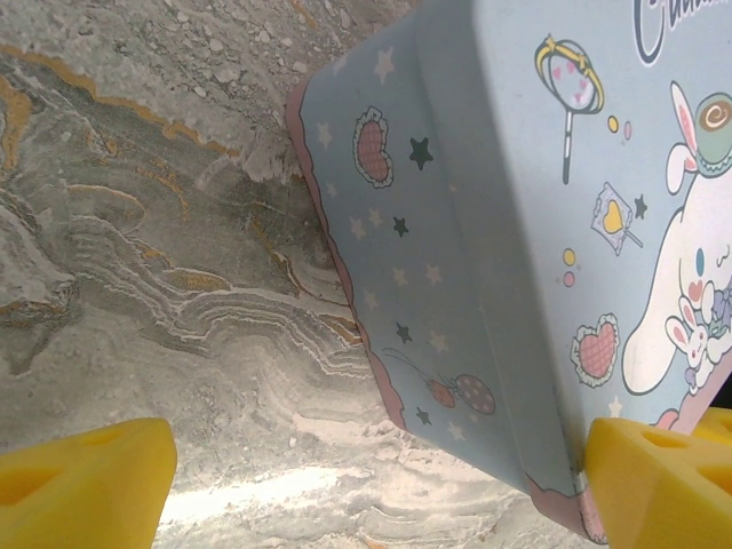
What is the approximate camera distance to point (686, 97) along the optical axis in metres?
0.109

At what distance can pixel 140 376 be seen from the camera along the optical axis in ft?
0.362

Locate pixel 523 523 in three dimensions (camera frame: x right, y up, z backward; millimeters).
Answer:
(75, -117, -210)

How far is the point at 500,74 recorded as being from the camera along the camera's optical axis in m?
0.073

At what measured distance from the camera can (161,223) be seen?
0.111 m

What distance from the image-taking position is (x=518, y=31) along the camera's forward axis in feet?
0.244

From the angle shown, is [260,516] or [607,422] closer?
[607,422]

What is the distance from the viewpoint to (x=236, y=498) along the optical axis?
127 millimetres

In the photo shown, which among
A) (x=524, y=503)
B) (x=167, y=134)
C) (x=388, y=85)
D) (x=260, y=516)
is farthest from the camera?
(x=524, y=503)

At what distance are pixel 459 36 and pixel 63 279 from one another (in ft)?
0.315

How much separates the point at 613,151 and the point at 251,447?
0.119 m

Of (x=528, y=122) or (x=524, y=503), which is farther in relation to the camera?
(x=524, y=503)

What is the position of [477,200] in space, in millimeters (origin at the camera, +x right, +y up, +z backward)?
(22, 14, -86)

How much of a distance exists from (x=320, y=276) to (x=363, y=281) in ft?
0.052

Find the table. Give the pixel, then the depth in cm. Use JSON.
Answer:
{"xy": [138, 229], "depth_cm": 10.8}

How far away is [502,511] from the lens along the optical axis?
20.1 cm

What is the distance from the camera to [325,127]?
113 millimetres
